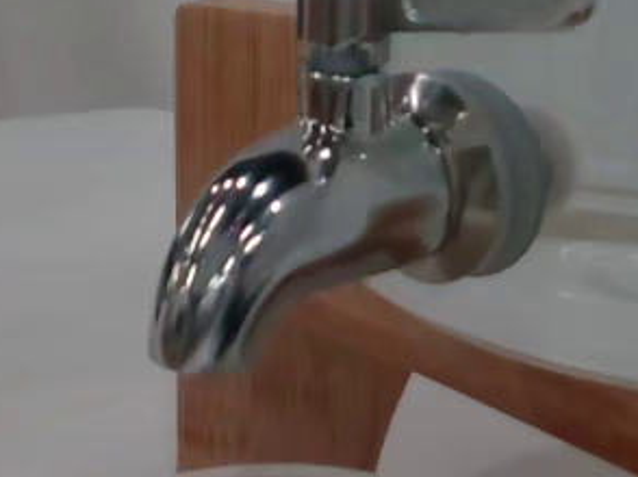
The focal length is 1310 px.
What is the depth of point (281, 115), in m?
0.272
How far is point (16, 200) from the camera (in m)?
0.564
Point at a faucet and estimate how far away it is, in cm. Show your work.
Location: (415, 172)
Edges: (300, 117), (536, 231)
Size in the image = √((536 − 300)² + (231 − 117)²) = 262 px
Actual size ≈ 4.2 cm
Distance from the camera = focal length × actual size ÷ size in the image = 1310 × 4.2 ÷ 262 = 21.0 cm
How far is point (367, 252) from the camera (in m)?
0.192
